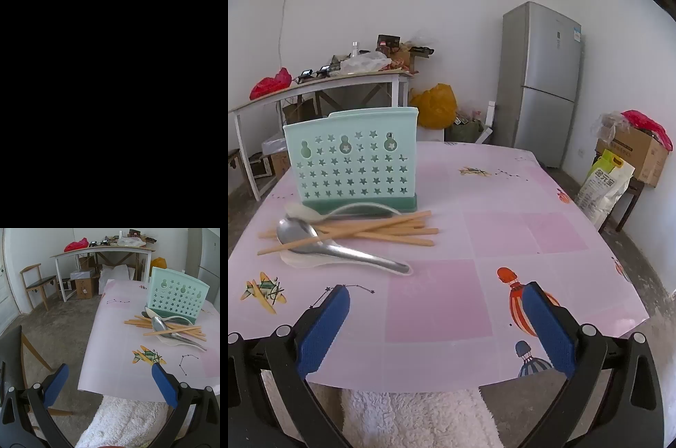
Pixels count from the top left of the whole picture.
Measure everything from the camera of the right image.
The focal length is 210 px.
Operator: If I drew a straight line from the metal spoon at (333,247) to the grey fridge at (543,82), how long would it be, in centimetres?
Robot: 196
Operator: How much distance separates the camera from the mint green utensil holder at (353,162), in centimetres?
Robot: 24
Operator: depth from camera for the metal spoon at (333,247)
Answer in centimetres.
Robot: 23
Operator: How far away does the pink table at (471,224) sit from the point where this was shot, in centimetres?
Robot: 29
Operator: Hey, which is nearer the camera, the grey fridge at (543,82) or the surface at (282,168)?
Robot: surface at (282,168)
